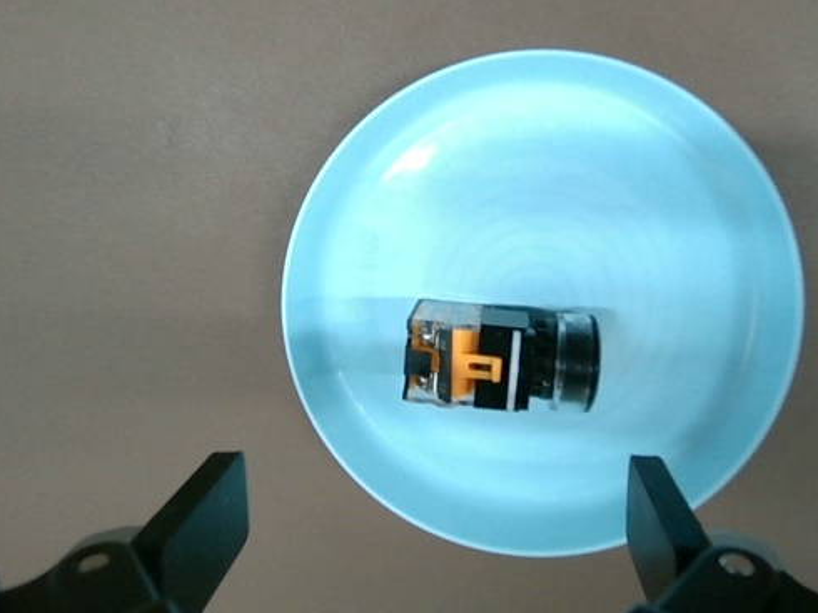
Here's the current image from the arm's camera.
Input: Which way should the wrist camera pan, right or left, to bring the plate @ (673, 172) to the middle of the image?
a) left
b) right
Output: b
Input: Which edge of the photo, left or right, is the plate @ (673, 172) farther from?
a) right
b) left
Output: b
